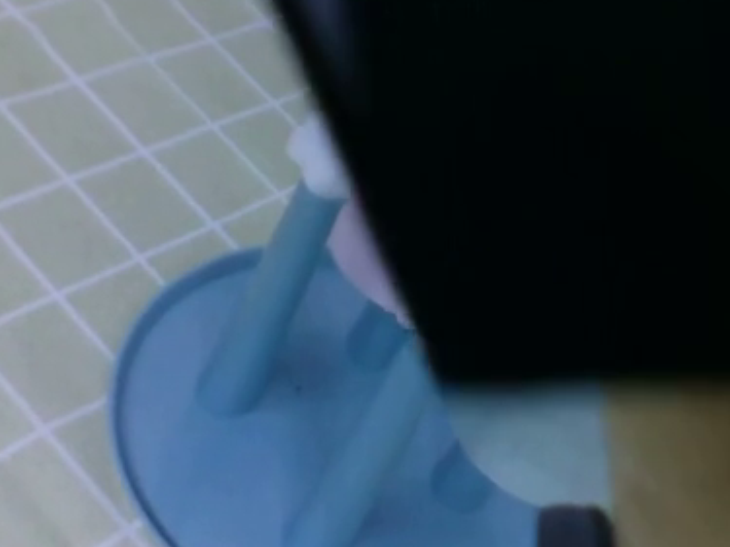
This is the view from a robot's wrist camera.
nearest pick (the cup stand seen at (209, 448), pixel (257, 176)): cup stand seen at (209, 448)
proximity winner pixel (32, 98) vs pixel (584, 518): pixel (584, 518)
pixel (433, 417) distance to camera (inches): 19.6
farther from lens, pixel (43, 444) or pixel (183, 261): pixel (183, 261)
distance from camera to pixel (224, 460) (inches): 17.8
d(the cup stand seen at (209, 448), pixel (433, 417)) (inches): 3.9
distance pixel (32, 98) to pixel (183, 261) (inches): 4.3
